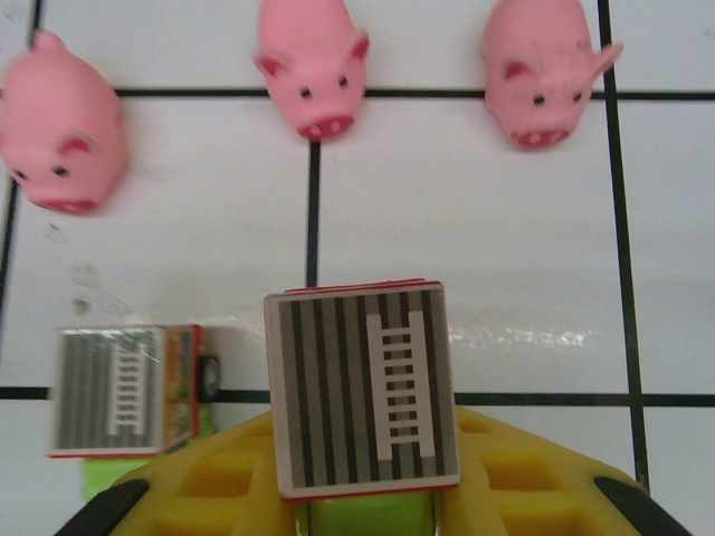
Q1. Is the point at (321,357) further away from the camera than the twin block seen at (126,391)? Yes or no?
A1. no

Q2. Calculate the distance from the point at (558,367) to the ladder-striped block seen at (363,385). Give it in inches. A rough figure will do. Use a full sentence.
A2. The point at (558,367) and the ladder-striped block seen at (363,385) sit about 4 in from each other.

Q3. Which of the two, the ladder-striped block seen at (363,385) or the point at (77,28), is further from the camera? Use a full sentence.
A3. Of the ladder-striped block seen at (363,385) and the point at (77,28), the more remote from the camera is the point at (77,28).

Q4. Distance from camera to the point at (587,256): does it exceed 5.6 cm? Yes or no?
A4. yes

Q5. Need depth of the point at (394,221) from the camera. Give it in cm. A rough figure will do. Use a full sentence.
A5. The camera sees the point at (394,221) at a depth of 14 cm.

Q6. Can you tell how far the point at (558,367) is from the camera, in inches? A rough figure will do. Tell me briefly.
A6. The point at (558,367) sits 5 in from the camera.

